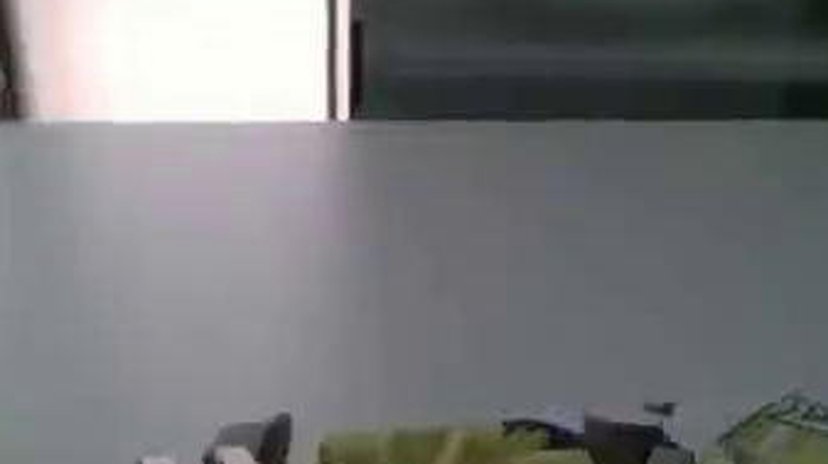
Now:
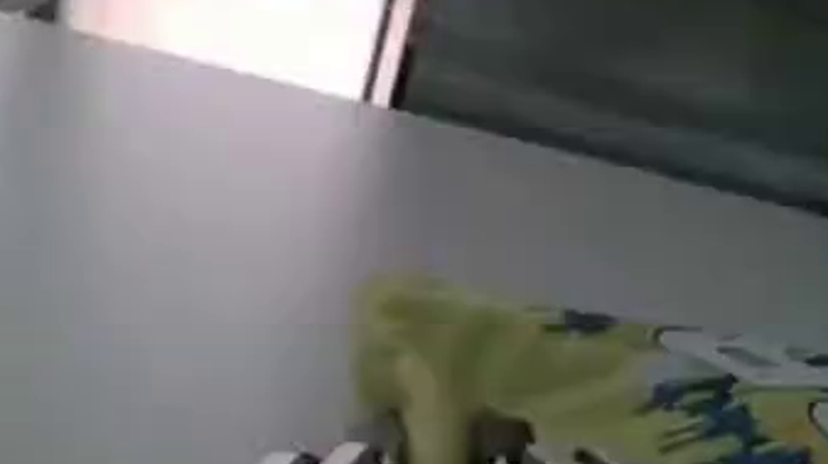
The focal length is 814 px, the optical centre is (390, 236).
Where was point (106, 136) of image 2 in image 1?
[86, 235]
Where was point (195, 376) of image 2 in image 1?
out of view
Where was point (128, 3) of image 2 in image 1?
[83, 49]
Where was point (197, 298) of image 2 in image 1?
[197, 386]
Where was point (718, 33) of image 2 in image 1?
out of view
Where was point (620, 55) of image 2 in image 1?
out of view
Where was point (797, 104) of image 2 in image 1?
out of view
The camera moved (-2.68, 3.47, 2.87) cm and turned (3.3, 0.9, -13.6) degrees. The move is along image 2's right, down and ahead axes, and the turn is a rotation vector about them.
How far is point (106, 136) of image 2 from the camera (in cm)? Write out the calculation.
Same point in image 1: (86, 235)
Lens distortion: small
Without the rotation = (86, 235) rotated by (-3.3, -0.9, 13.6) degrees = (75, 208)
Parallax in y = 208 - 136 = 72 px
Pixels from centre = 208 - 236 = -28 px
Depth = (focal length · move down - pixels from centre · move ahead) / parallax = (814 · 3.47 - (-28) · 2.87) / 72 = (2824.58 - (-80.36)) / 72 = 2904.94 / 72 = 40.3 cm
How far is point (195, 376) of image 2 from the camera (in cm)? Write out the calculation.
Same point in image 1: out of view, so can't triangulate
Depth ≈ 23.7 cm
